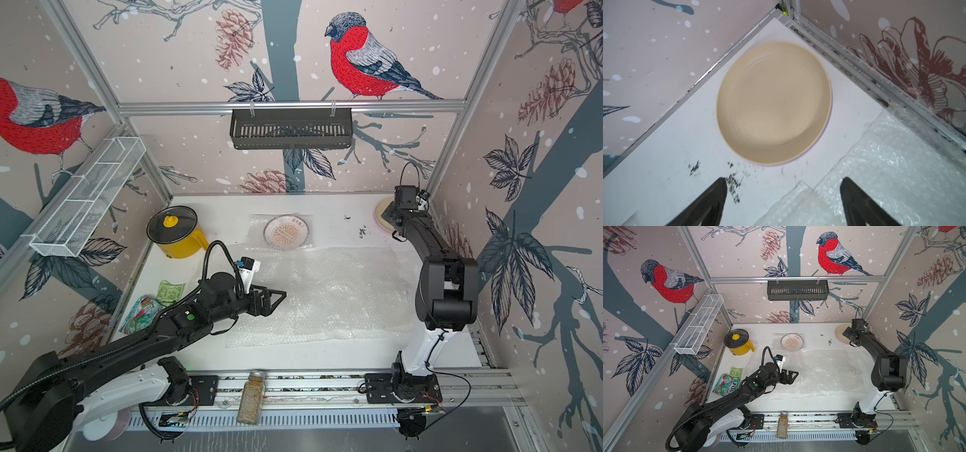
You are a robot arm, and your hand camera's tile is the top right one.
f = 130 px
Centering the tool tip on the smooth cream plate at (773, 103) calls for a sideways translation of 2 cm left.
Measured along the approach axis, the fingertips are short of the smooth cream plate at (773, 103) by 14 cm.
